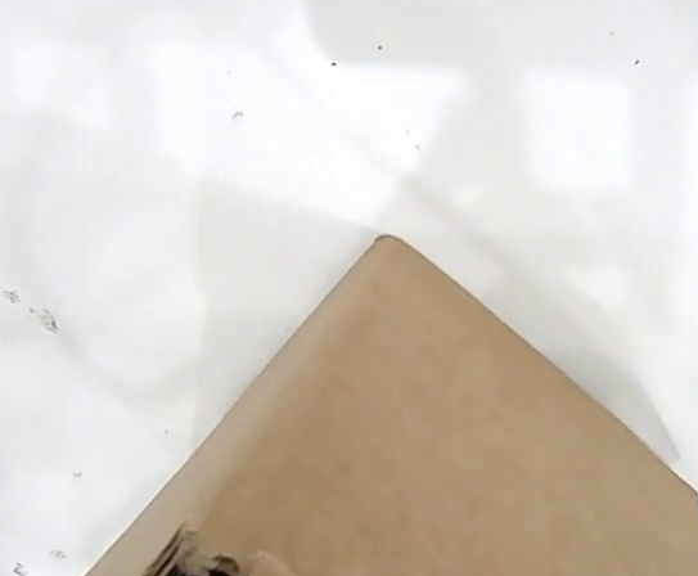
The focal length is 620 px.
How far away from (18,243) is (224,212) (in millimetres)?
43

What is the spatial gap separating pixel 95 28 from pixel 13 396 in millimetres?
83

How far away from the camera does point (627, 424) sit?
0.378ft

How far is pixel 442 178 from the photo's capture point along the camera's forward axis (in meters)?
0.103

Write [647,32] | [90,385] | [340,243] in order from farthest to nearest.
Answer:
[90,385] → [340,243] → [647,32]

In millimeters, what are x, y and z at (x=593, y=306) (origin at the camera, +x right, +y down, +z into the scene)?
(40, 4, 107)

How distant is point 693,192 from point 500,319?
38mm

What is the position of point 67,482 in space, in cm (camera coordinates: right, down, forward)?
(-7.2, 4.9, 14.7)

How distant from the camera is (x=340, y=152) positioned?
4.10 inches

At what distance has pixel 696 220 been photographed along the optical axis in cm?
9.9

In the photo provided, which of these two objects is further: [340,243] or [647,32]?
[340,243]

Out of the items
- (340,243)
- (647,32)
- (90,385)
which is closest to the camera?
(647,32)

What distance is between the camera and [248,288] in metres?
0.117

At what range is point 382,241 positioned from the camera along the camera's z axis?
108 millimetres

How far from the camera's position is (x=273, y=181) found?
108 mm

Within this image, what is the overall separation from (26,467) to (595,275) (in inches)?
5.36

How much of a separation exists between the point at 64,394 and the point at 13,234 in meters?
0.037

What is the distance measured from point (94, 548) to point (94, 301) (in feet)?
0.248

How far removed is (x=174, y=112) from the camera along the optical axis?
106 millimetres

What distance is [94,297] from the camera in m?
0.123

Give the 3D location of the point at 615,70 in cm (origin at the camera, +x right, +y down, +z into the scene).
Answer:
(3.7, -3.1, 9.3)

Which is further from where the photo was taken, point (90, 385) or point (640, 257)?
point (90, 385)
